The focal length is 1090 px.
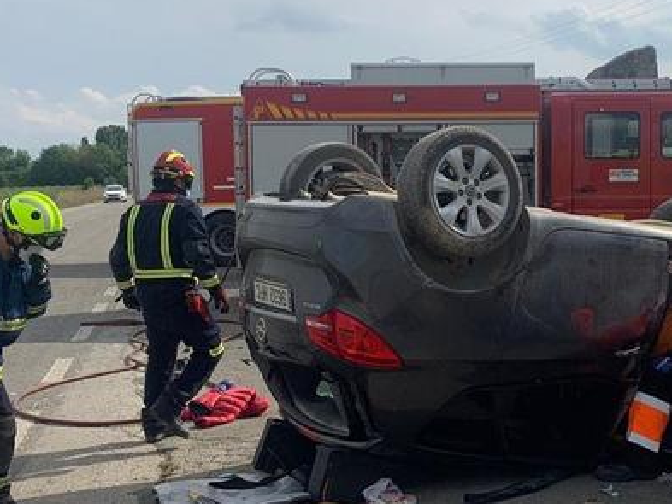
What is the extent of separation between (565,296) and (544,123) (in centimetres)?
1033

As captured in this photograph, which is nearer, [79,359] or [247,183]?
[79,359]

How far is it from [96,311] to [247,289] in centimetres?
937

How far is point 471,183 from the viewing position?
5111 millimetres

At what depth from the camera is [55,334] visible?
42.1ft

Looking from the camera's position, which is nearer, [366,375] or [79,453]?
[366,375]

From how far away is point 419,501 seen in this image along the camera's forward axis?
5431 mm

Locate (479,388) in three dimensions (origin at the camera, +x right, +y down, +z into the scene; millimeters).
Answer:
(687, 654, 5158)

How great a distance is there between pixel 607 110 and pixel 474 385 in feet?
34.2

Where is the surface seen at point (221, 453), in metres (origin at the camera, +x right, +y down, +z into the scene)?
(-0.70, 1.25, 6.89)

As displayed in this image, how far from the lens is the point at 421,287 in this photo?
4.89 metres

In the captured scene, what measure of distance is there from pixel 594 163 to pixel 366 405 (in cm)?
1041

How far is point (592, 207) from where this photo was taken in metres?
14.7

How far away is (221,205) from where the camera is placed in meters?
19.2

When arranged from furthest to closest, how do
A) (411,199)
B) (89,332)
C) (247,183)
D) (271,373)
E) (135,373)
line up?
(247,183), (89,332), (135,373), (271,373), (411,199)

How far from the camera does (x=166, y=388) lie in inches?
290

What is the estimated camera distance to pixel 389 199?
16.6 feet

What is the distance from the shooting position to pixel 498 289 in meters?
5.02

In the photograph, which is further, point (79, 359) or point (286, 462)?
point (79, 359)

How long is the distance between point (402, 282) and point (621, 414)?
59.9 inches

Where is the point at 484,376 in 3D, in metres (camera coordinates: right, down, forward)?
(0.70, 0.59, 5.10)

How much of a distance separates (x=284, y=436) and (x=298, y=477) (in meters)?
0.28

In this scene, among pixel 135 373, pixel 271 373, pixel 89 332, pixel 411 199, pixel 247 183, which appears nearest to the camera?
pixel 411 199
